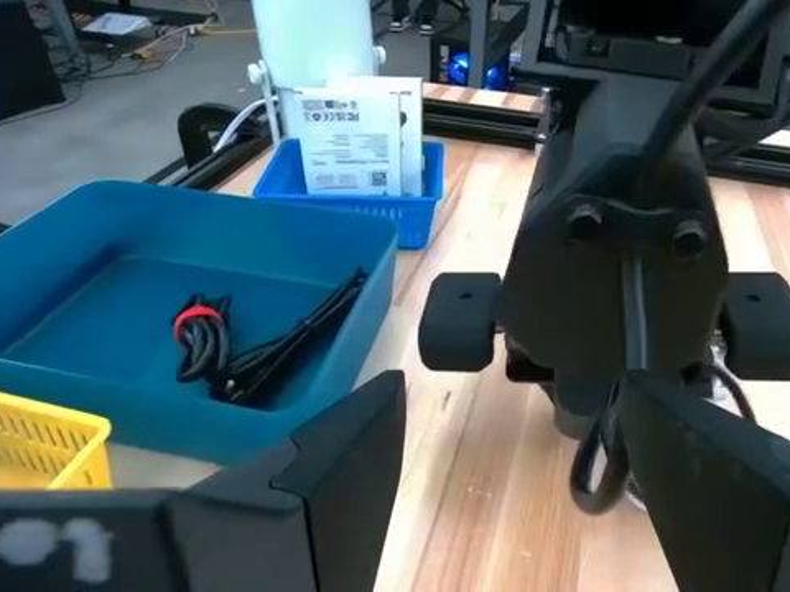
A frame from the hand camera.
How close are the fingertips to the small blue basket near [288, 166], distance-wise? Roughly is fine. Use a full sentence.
The small blue basket near [288, 166] sits 17 inches from the gripper's fingertips.
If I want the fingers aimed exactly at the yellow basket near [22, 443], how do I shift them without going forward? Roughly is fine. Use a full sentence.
Depth aside, aligning with the yellow basket near [22, 443] needs a move of 10 inches to the left and 4 inches down.
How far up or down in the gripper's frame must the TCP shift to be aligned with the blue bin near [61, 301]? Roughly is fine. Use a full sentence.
The TCP, moving up or down in gripper coordinates to center on the blue bin near [61, 301], needs to go 3 inches down.
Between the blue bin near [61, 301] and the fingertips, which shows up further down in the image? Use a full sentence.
In the image, the fingertips appear further down.
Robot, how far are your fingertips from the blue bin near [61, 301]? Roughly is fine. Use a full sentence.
The Euclidean distance from the gripper fingertips to the blue bin near [61, 301] is 17 inches.
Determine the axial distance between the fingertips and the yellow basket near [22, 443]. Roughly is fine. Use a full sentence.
The remaining forward travel before the fingers are even with the yellow basket near [22, 443] is 5 inches.
